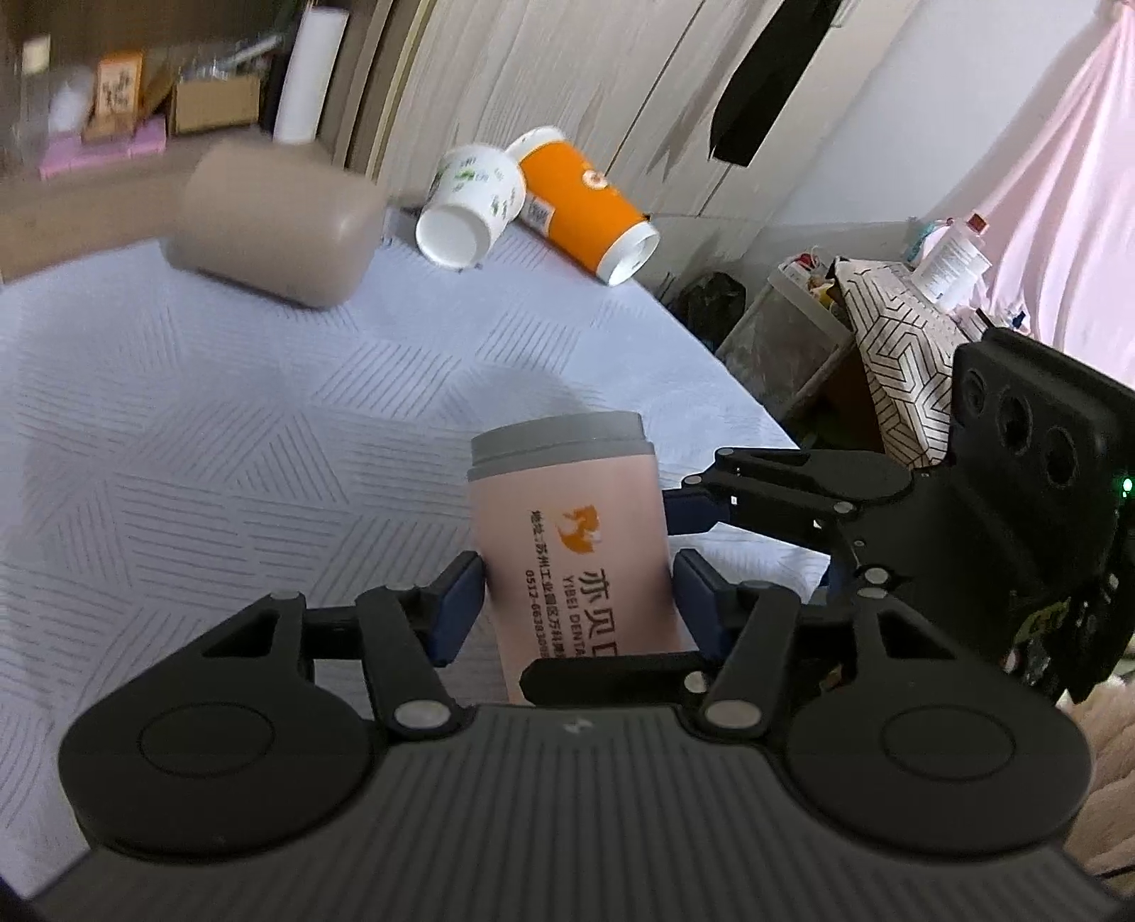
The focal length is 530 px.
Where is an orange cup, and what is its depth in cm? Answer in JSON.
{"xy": [573, 206], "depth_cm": 39.3}
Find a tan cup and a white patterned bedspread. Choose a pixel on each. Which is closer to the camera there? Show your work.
Tan cup: at (569, 520), depth ≈ 14.1 cm
White patterned bedspread: at (206, 446), depth ≈ 19.2 cm
Depths: 14.1 < 19.2
Closer to the camera: tan cup
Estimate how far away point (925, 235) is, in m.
0.891
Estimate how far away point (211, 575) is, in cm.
16.2
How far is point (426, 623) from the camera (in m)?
0.102
